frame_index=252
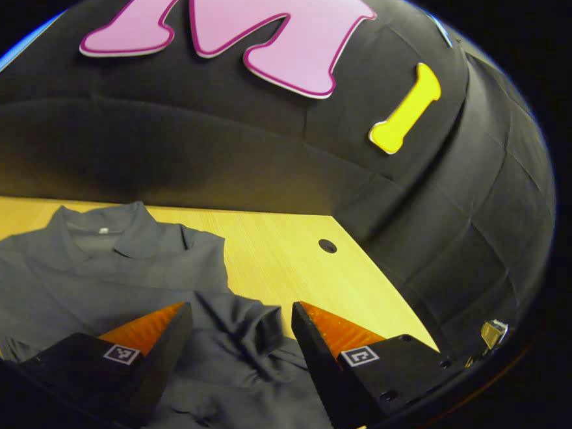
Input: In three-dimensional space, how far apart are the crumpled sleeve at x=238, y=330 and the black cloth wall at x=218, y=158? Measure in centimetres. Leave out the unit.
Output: 29
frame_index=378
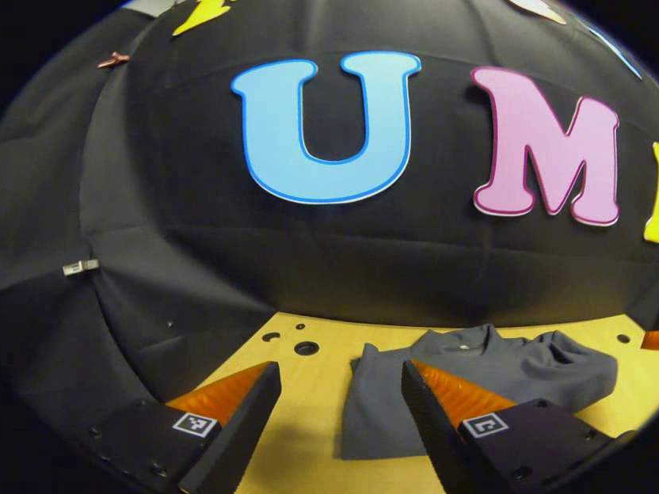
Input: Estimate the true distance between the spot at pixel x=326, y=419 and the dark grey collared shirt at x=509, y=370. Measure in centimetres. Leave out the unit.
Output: 34
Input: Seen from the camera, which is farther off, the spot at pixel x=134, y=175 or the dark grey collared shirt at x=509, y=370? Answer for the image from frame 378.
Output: spot at pixel x=134, y=175
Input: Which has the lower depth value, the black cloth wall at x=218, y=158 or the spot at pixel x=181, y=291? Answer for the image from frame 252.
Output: spot at pixel x=181, y=291
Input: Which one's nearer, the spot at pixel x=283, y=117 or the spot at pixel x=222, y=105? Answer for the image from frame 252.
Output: spot at pixel x=222, y=105
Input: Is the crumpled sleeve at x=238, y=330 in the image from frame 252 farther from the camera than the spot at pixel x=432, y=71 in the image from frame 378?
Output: no
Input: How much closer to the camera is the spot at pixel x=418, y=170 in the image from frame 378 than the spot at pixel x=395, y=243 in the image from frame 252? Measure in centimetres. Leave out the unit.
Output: 32
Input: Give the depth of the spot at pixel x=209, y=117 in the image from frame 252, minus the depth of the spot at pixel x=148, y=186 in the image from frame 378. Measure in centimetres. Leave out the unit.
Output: -27
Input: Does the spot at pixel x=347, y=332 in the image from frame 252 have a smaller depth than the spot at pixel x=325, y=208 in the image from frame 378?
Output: yes
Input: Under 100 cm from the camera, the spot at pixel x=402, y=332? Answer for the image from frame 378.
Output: yes
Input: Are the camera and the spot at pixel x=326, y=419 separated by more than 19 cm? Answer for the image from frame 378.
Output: yes
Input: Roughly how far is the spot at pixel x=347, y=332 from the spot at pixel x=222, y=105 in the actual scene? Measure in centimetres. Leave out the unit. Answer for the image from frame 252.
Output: 30
